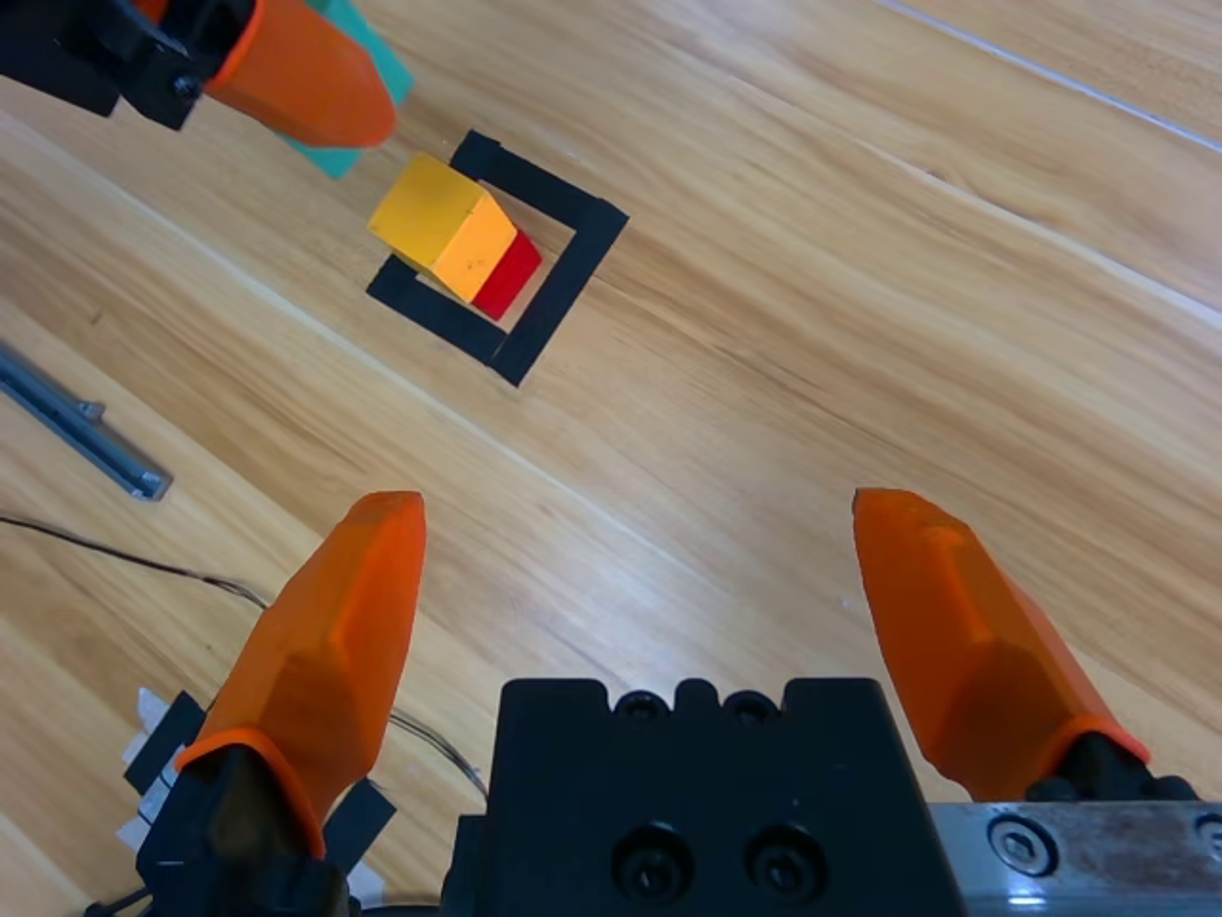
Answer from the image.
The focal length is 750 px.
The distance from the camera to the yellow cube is 307 mm.
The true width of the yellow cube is 53 mm.
